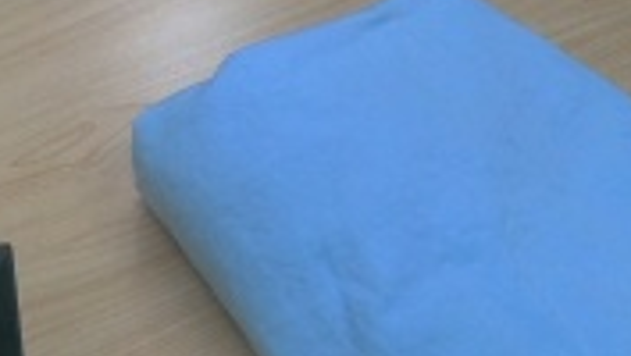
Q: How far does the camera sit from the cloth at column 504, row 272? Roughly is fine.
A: 22 cm
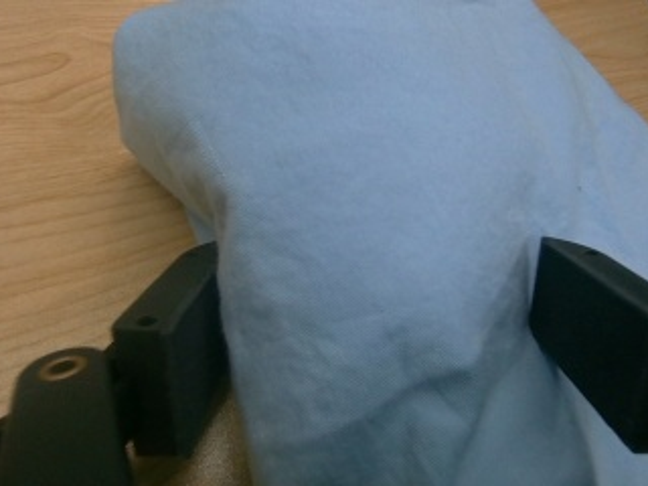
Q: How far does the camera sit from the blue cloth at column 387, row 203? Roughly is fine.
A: 8 cm
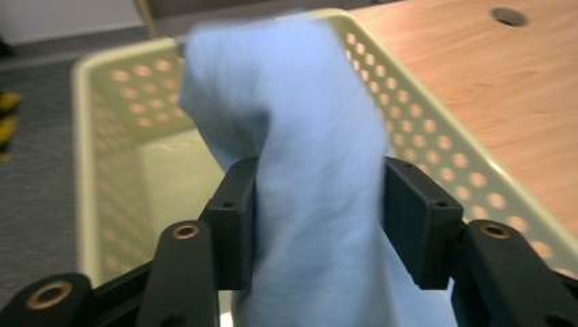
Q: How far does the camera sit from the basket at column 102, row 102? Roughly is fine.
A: 21 cm
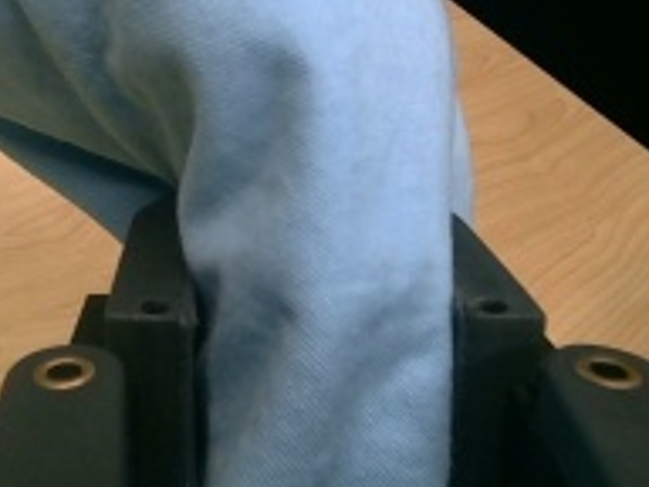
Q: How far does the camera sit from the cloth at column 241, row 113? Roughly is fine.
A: 8 cm
